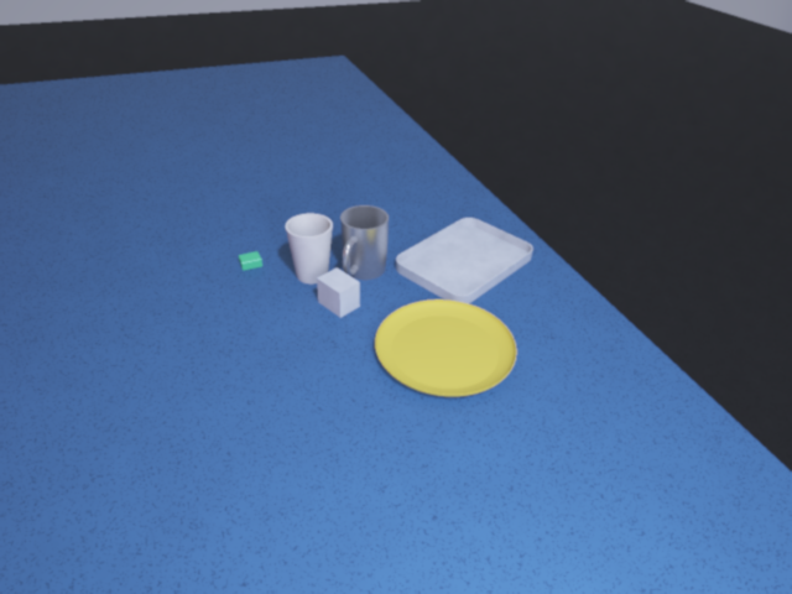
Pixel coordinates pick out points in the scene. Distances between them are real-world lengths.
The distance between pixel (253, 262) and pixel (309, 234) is 100 millimeters.
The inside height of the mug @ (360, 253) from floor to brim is 88 millimeters.
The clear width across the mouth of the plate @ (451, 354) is 182 millimeters.
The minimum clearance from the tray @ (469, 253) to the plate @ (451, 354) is 10 millimeters.
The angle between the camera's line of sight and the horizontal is 38 degrees.
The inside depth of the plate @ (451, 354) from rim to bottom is 12 millimeters.
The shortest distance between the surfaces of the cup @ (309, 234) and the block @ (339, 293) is 30 millimeters.
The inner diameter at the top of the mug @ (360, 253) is 65 millimeters.
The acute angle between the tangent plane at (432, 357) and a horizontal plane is 0 degrees.
